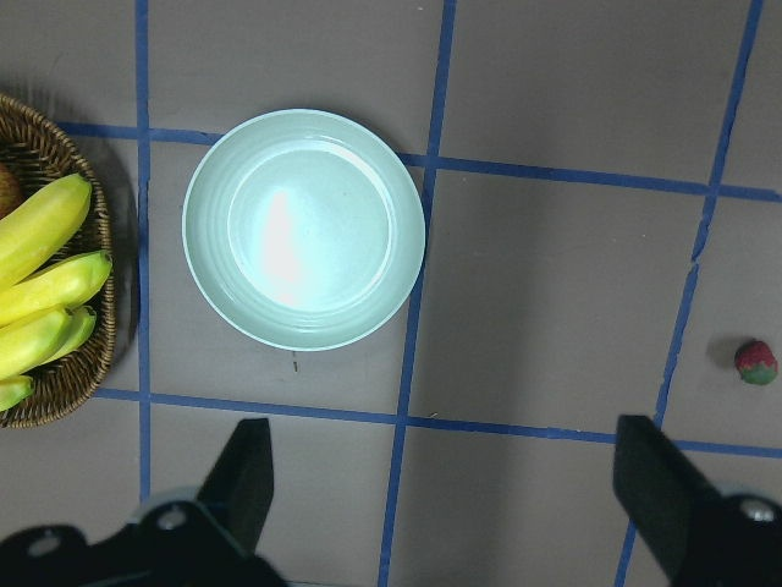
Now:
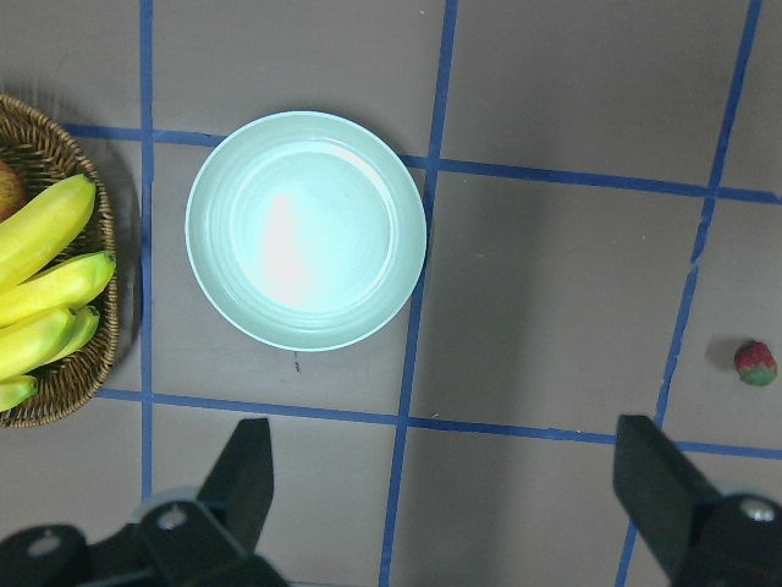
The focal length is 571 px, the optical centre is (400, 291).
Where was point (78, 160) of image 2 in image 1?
[74, 159]
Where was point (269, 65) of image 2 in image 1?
[266, 62]
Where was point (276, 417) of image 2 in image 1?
[276, 417]
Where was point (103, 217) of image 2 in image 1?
[99, 216]
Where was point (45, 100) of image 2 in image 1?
[41, 99]
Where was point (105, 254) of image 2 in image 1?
[102, 254]
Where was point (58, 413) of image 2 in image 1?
[55, 414]
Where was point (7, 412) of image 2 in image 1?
[5, 413]
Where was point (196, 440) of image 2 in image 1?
[194, 440]
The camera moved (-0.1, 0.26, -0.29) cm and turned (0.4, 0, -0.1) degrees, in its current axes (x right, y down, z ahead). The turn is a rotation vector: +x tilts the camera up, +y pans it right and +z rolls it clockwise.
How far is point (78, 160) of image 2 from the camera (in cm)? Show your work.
Same point in image 1: (74, 159)
Lens distortion: small
With the camera's turn undone = (74, 159) rotated by (-0.4, 0, 0.1) degrees = (75, 163)
Disparity in x = 75 − 78 = -3 px, too small to triangulate
Depth ≈ 44.0 cm
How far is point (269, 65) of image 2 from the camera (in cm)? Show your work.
Same point in image 1: (266, 62)
Lens distortion: small
With the camera's turn undone = (266, 62) rotated by (-0.4, 0, 0.1) degrees = (267, 66)
Disparity in x = 267 − 269 = -2 px, too small to triangulate
Depth ≈ 45.4 cm
